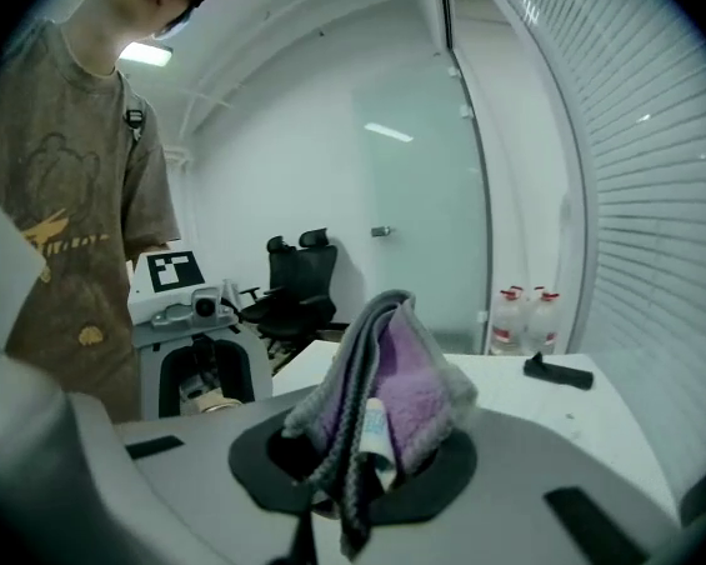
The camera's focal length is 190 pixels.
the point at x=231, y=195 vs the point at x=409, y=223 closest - the point at x=409, y=223
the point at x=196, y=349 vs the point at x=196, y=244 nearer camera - the point at x=196, y=349
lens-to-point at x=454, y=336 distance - 1.39 metres
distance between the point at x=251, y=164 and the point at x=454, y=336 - 2.83 metres
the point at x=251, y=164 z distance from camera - 1.94 metres
